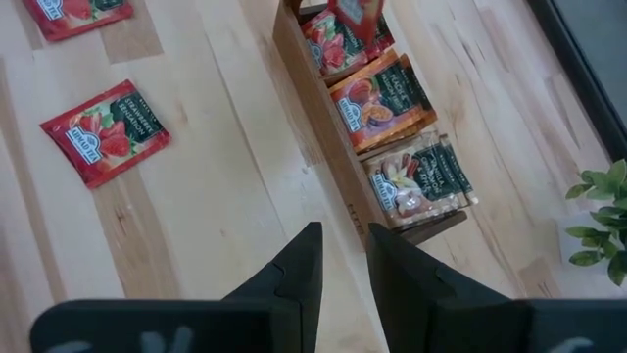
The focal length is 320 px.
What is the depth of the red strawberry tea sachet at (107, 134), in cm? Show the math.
True size ≈ 6.5 cm
Opposite edges: (88, 102), (128, 168)
Size in the image = √((128 - 88)² + (168 - 102)²) = 77 px
Depth = focal length · true size / size in the image = 320 · 6.5 / 77 = 27.0 cm
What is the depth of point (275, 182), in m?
0.295
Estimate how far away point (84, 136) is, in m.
0.255
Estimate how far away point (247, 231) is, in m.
0.278
